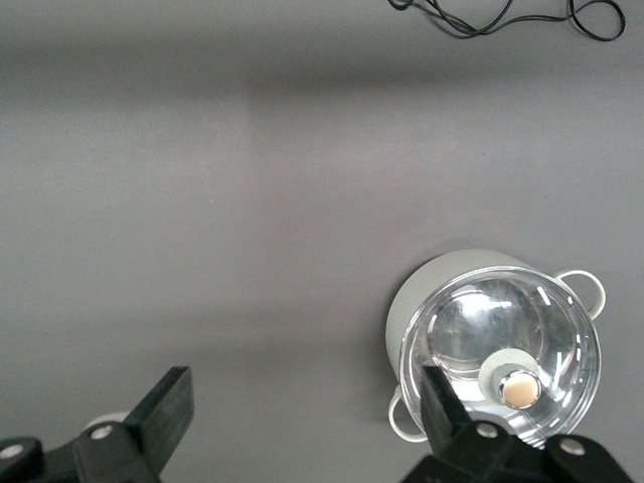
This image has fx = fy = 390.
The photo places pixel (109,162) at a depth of 0.58 m.
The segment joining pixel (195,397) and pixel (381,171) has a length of 0.46 m.
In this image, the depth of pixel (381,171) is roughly 0.57 m.
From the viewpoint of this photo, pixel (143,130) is 0.57 m away.
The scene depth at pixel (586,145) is 0.56 m.
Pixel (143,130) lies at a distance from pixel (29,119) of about 0.17 m.
